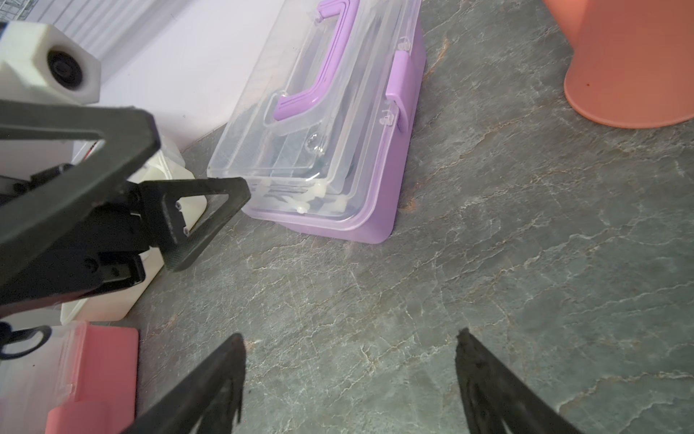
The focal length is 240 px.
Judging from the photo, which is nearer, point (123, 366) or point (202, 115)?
point (123, 366)

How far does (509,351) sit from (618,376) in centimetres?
5.6

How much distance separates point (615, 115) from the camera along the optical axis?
0.625 feet

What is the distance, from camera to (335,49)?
8.37 inches

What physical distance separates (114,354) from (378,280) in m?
0.386

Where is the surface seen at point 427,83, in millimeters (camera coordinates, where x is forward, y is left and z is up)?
(305, -101, 151)

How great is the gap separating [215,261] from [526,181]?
1.316ft

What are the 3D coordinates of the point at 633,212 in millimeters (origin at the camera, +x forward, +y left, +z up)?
(173, -205, 0)

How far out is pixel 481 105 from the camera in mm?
259

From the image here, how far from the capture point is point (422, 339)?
205 mm

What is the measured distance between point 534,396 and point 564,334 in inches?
5.67

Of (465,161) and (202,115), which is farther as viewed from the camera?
(202,115)

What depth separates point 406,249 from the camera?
23.9cm

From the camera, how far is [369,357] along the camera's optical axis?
219 millimetres

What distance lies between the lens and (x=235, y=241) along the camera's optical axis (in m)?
0.364

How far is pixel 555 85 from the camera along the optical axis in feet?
0.758

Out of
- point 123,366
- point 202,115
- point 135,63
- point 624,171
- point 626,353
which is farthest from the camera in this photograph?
point 202,115

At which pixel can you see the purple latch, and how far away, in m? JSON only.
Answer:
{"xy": [400, 90], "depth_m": 0.216}
